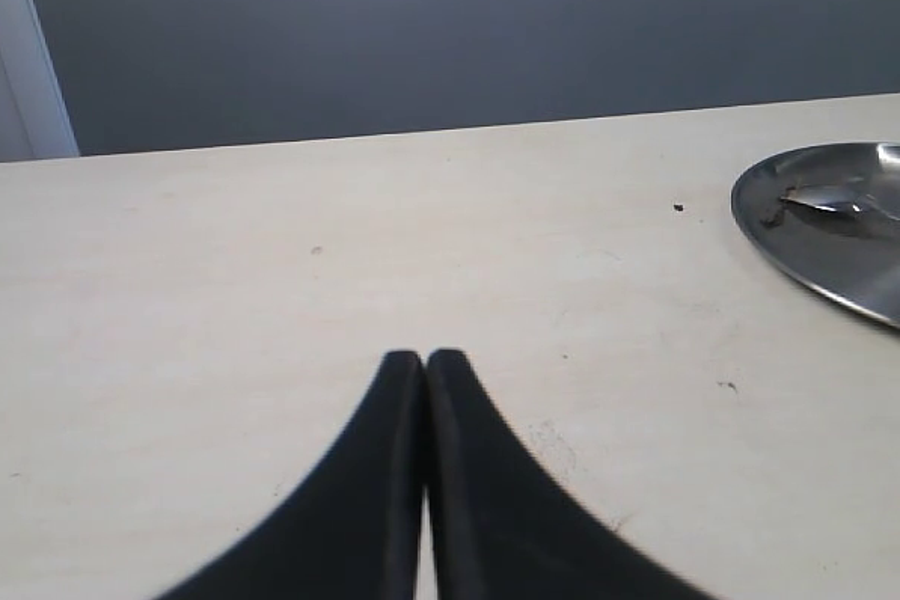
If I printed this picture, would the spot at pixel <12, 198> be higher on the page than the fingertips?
Yes.
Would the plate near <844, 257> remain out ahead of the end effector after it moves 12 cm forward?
Yes.
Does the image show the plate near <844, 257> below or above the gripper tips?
Above.
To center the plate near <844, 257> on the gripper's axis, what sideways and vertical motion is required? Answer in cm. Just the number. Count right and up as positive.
[23.5, -9.7]
